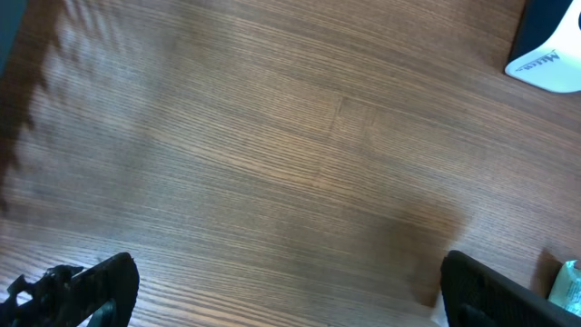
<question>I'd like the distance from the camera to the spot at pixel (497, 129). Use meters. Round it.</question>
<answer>0.32</answer>
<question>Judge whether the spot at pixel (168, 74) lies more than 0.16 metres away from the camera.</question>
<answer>yes</answer>
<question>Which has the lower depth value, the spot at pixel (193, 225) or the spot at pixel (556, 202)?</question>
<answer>spot at pixel (193, 225)</answer>
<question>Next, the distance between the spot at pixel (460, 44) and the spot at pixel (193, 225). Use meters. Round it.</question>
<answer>0.33</answer>
